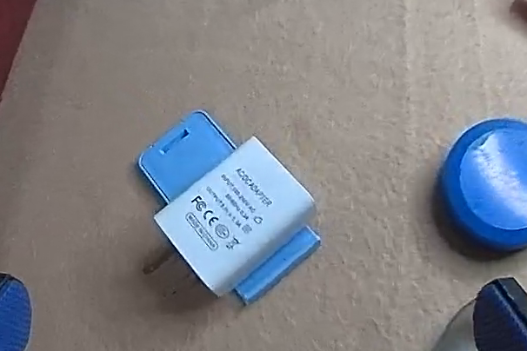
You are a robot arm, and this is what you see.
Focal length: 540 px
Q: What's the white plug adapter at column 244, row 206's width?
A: It's about 0.045 metres across.
